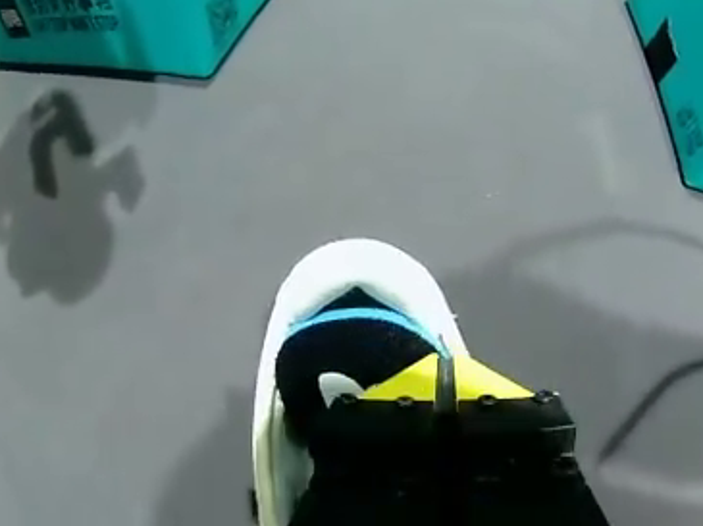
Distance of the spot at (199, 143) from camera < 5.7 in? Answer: no
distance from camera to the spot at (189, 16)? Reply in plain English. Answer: About 9.3 in.
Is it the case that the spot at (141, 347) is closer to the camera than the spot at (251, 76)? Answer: yes
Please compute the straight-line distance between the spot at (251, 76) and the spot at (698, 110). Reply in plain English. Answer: The distance is about 14.5 in.
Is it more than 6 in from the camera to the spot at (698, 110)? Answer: yes
